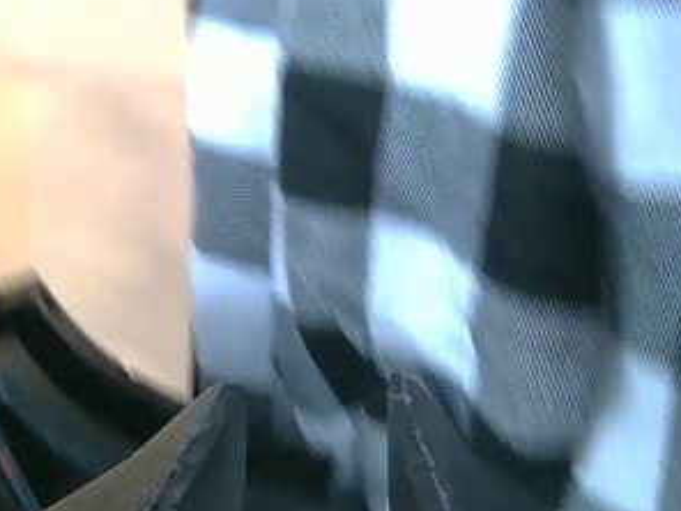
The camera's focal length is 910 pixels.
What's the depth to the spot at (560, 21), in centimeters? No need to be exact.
19 centimeters.
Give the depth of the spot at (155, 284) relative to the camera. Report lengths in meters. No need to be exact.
0.36 meters.
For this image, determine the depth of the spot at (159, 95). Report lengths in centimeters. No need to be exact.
34 centimeters.
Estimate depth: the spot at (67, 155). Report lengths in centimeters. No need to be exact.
39 centimeters.
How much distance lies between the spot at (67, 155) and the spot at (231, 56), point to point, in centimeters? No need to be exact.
15 centimeters.
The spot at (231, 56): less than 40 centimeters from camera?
Yes.
